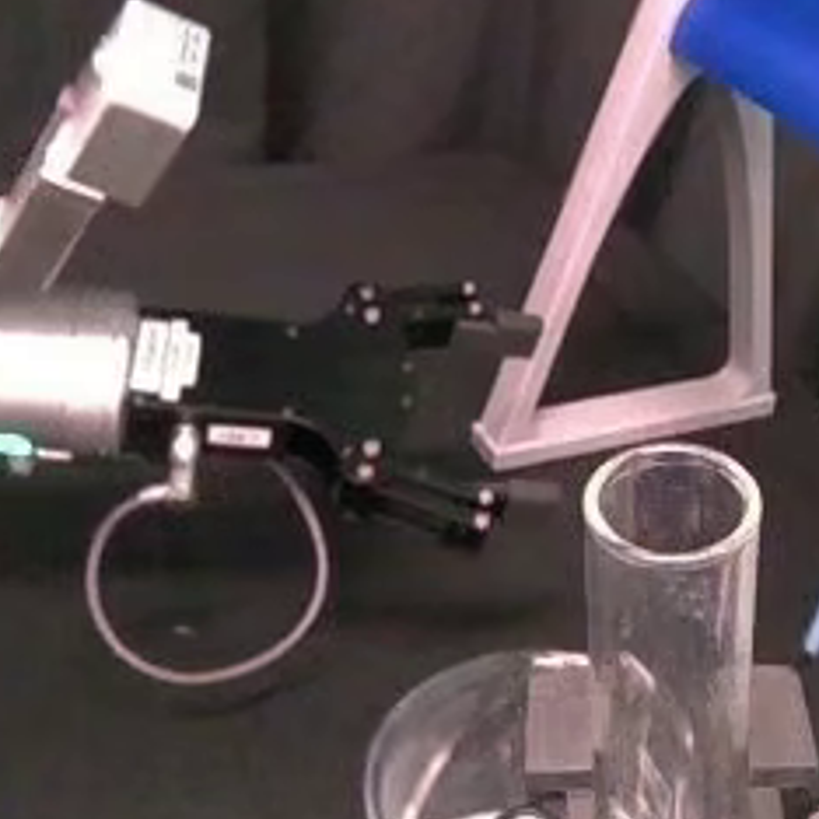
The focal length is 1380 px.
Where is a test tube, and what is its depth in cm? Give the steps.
Position in the image: (670, 505)
Edges: (596, 719), (747, 719)
Apparent size = 747 − 596 = 151 px
Real size ≈ 1.5 cm
Depth = focal length × real size ÷ apparent size = 1380 × 1.5 ÷ 151 = 13.7 cm
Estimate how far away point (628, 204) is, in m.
1.07
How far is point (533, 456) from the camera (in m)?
0.66
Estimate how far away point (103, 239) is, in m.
0.81
